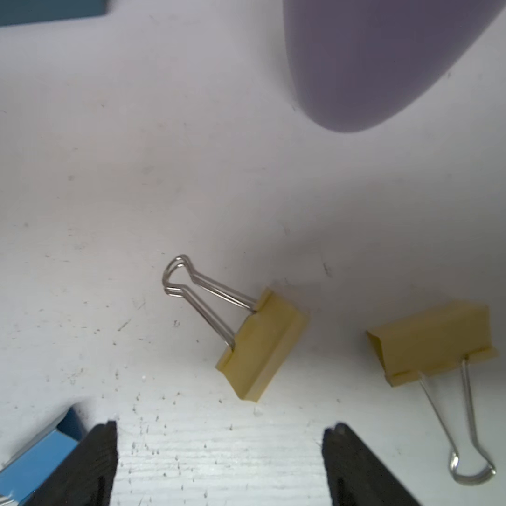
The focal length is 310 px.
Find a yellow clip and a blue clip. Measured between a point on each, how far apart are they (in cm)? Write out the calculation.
Yellow clip: at (258, 349), depth ≈ 16.4 cm
Blue clip: at (28, 469), depth ≈ 17.1 cm
Difference in the image plane ≈ 14.0 cm
Depth difference = 17.1 - 16.4 = 0.7 cm
Straight-line distance = √(difference in the image plane² + depth difference²) = √(14.0² + 0.7²) = 14.0 cm
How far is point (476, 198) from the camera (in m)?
0.167
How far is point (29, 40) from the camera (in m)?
0.220
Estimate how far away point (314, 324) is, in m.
0.172
